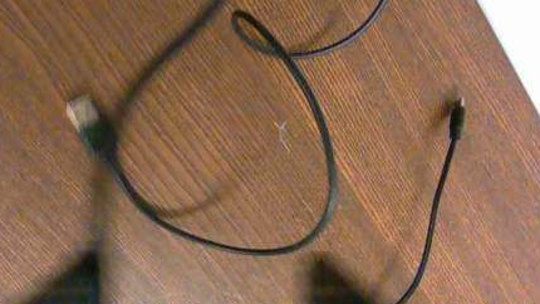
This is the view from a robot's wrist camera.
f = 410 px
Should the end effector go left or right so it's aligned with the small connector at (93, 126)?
left
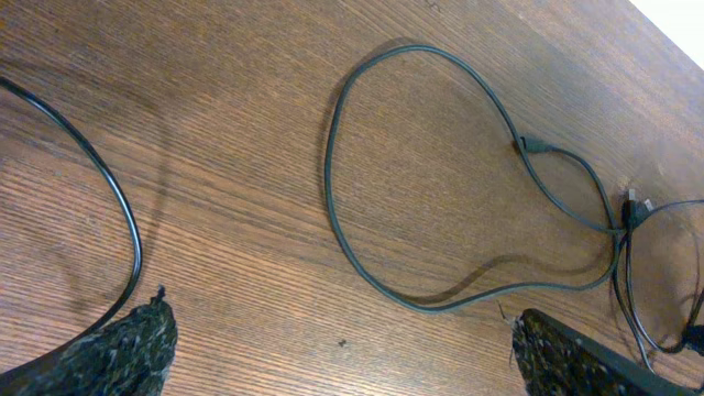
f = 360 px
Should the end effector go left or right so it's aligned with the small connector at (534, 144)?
right
